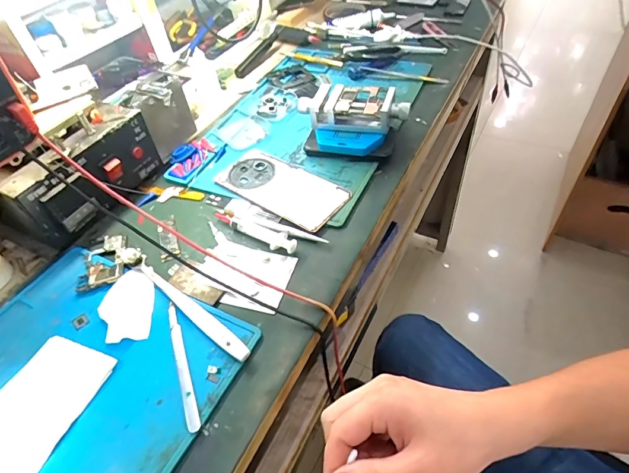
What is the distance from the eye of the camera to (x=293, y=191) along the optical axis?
0.47m

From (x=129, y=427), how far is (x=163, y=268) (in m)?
0.16

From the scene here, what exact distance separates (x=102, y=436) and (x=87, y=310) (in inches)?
4.93

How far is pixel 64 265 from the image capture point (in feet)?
1.41

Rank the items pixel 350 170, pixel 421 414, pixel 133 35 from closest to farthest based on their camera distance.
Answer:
pixel 421 414 < pixel 350 170 < pixel 133 35

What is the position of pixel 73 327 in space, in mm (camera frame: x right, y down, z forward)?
(-223, 84, 373)

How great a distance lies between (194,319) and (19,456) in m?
0.15

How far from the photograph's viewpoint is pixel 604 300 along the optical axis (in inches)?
49.23

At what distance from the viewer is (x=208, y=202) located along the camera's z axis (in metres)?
0.48

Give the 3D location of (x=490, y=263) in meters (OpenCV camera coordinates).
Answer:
(0.586, 0.090, 1.348)

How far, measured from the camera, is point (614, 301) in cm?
124.9

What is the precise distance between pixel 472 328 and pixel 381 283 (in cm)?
87.0

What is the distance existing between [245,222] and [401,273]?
3.173 ft

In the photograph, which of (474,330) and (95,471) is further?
(474,330)

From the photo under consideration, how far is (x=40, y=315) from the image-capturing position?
38.2 centimetres

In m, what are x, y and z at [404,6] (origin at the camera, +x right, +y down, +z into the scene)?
(0.192, -0.490, 0.864)

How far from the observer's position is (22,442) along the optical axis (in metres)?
0.31

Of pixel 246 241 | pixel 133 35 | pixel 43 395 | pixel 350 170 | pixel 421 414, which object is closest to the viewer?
pixel 421 414

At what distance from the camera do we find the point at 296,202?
45.4 centimetres

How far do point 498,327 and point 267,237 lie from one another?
1109 millimetres

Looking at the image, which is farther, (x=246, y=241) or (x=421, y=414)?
(x=246, y=241)

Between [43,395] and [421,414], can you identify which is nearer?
[421,414]

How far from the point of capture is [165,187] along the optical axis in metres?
0.51
